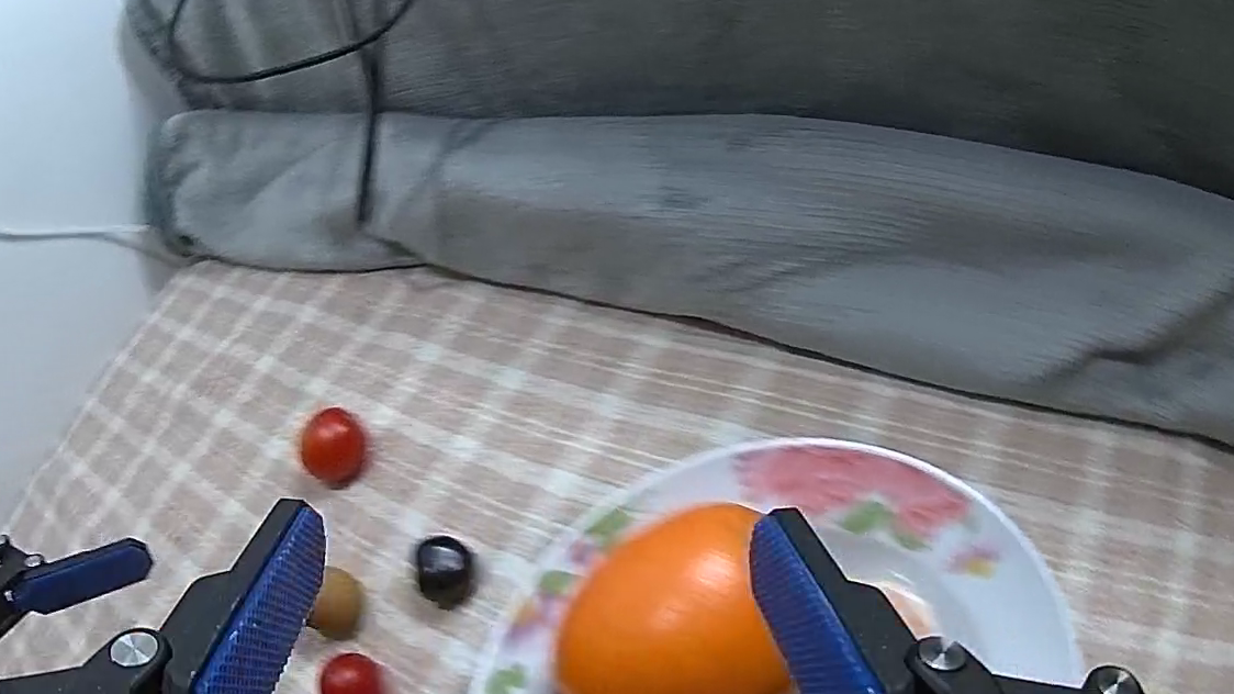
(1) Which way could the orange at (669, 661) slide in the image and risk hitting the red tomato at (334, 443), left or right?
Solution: Left
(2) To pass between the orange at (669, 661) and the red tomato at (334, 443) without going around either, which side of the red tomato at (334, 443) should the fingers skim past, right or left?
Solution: Right
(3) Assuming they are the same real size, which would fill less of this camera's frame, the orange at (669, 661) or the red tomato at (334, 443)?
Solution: The red tomato
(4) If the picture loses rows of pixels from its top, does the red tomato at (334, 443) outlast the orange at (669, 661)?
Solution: No
